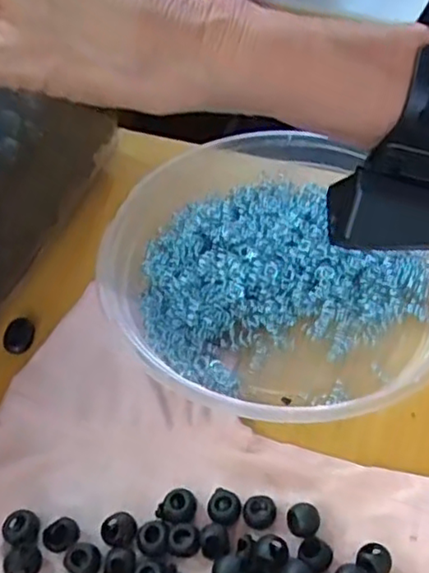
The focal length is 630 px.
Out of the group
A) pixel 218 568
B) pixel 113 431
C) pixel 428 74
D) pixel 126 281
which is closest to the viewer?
pixel 428 74

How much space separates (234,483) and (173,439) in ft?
0.13

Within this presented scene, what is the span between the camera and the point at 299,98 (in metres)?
0.25

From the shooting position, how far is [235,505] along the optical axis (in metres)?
0.29

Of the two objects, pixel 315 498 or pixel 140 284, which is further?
pixel 140 284

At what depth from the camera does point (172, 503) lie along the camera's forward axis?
293 mm

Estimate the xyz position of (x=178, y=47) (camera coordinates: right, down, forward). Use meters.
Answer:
(-0.011, -0.084, 0.233)

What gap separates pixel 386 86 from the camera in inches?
9.51

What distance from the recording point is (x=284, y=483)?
300 millimetres

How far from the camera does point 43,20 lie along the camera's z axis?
23.9 cm

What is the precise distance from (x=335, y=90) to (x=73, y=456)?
0.21 m

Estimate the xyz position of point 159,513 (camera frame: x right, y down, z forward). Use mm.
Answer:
(-25, 107, 295)

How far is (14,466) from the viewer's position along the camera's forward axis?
0.32 meters

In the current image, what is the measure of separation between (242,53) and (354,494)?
0.20 metres

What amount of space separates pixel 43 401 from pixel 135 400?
4.7 centimetres

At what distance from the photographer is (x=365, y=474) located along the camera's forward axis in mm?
299

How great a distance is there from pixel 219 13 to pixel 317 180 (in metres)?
0.19

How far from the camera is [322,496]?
11.60 inches

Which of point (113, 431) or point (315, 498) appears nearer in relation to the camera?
point (315, 498)

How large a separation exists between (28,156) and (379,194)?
19.4 cm

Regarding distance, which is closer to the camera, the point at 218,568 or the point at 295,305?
the point at 218,568

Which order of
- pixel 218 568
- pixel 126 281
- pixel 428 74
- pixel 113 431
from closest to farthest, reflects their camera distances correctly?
pixel 428 74
pixel 218 568
pixel 113 431
pixel 126 281

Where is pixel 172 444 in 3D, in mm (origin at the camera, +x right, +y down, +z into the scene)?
(-20, 81, 321)
